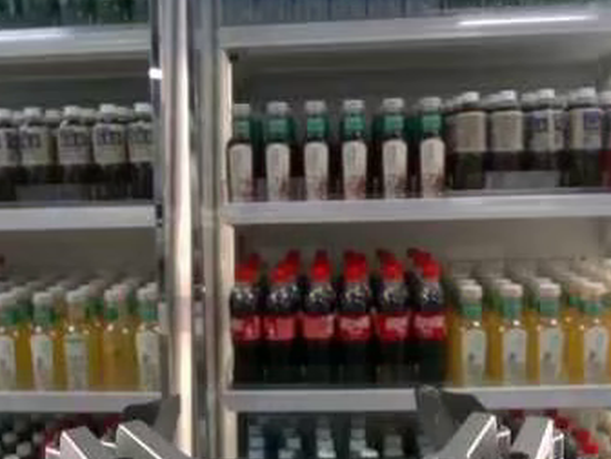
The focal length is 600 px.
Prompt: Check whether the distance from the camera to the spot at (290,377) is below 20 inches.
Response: no

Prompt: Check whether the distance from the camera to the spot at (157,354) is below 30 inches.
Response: no

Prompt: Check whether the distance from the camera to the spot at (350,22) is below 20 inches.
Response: no

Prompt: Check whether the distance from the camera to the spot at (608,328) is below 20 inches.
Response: no

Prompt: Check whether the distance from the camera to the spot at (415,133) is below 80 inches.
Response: yes

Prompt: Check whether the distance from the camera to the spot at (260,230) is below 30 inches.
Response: no

